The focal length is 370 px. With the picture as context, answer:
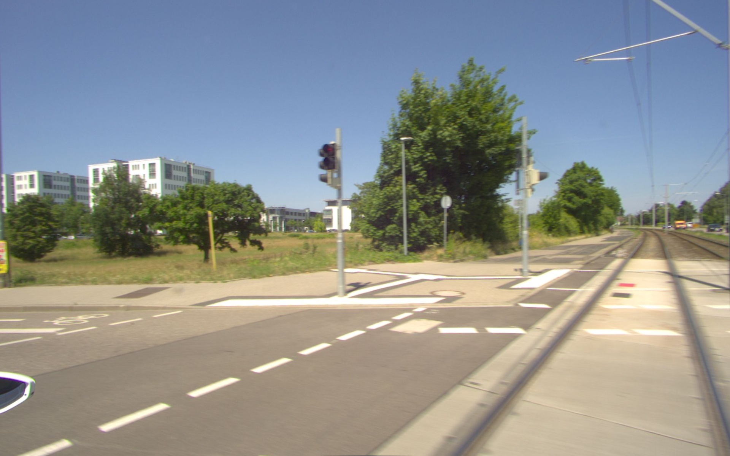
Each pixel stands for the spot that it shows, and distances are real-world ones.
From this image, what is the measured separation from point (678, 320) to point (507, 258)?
13752mm

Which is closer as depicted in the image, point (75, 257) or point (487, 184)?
point (487, 184)

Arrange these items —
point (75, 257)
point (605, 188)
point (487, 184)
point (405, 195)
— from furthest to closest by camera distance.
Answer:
point (605, 188) → point (75, 257) → point (487, 184) → point (405, 195)

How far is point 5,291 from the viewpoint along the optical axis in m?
9.51

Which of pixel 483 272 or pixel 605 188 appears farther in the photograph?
pixel 605 188

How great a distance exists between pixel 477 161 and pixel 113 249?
56.0m

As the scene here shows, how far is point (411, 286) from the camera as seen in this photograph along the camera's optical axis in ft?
30.8

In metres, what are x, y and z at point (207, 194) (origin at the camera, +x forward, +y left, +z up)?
(28.10, 11.92, 2.94)

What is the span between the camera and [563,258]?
18.5 metres

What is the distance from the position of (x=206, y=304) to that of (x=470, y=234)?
57.9 feet

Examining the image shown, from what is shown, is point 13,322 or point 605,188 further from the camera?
point 605,188

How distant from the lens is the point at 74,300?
808 cm

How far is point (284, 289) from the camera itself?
9.06 m

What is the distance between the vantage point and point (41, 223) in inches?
1923

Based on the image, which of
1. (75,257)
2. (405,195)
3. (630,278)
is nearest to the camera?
(630,278)

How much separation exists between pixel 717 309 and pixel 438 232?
1258 cm

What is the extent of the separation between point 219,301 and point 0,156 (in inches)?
316

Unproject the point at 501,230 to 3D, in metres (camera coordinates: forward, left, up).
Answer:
(28.92, -10.53, 0.32)

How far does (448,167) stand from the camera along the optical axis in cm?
1942

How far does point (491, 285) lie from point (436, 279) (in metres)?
1.64

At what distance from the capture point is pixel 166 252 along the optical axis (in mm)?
60344

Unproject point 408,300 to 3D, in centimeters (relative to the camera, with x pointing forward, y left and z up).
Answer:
(772, -89, -130)

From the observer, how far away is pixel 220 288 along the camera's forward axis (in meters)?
9.21
